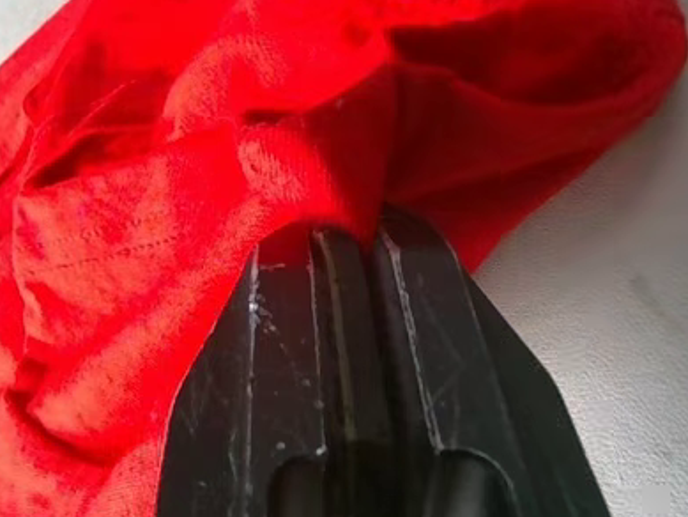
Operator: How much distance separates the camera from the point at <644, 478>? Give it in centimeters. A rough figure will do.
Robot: 11 cm, roughly.
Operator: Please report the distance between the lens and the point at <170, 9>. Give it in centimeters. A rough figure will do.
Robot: Depth: 21 cm.
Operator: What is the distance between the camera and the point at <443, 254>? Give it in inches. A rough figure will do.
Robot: Somewhere near 3 in.
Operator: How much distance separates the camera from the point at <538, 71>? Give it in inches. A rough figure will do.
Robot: Looks like 5 in.
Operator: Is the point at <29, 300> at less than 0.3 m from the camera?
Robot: yes
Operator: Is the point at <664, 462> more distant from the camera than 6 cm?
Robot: yes
